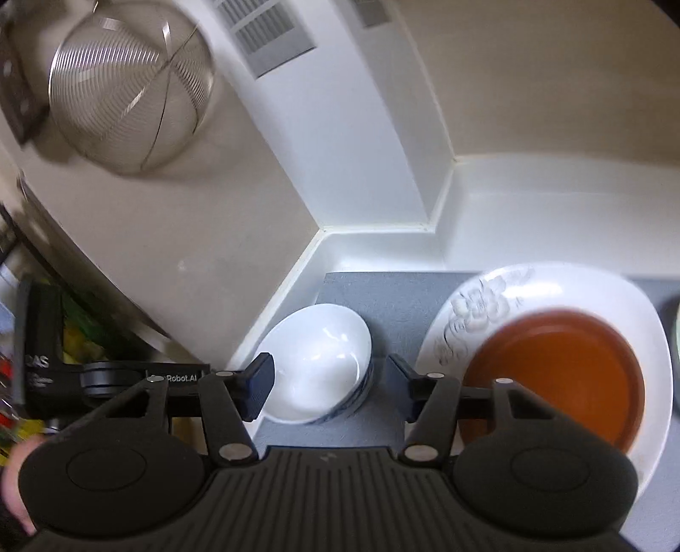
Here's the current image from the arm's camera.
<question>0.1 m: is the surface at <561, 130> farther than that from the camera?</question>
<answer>Yes</answer>
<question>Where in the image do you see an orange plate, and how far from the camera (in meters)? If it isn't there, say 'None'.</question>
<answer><565, 369>, 0.193 m</answer>
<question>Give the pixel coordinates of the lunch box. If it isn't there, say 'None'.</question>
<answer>None</answer>
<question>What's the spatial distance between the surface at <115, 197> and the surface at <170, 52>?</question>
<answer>0.125 m</answer>
